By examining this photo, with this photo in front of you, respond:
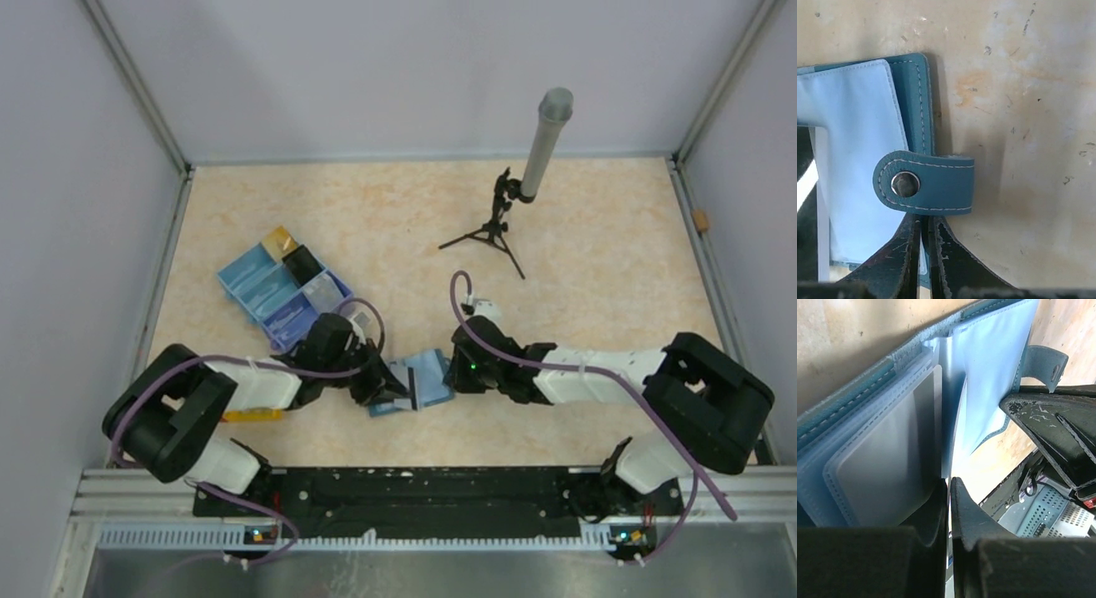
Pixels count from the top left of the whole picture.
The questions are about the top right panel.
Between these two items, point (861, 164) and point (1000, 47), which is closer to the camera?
point (1000, 47)

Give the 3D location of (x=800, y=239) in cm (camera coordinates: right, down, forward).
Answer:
(-7.4, 4.5, 16.9)

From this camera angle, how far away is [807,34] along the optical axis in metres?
0.156

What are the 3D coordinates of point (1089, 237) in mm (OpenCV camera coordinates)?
(54, 33, 128)

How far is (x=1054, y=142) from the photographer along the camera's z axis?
0.126 meters

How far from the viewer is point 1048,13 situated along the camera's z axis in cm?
11.7

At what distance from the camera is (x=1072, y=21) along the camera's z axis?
0.377 ft

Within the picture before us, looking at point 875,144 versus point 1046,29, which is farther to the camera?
point 875,144

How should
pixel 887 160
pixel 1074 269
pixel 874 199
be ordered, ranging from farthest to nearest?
1. pixel 874 199
2. pixel 1074 269
3. pixel 887 160

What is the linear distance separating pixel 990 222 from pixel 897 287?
3.15 inches

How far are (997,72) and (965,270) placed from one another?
7.5 centimetres

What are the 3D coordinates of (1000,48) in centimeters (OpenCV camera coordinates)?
(1.9, -3.6, 12.6)

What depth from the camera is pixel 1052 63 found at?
0.120 meters

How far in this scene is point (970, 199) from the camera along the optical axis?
0.122m

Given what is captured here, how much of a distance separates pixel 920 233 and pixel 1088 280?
0.069 metres

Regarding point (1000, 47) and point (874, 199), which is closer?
point (1000, 47)

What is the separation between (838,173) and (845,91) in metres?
0.038

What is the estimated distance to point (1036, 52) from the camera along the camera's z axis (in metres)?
0.121

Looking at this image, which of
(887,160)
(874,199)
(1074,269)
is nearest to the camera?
(887,160)

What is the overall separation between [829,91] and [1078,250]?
12.1cm

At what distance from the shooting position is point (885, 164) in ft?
0.371

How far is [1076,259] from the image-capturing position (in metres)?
0.132

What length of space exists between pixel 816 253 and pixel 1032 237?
0.355ft
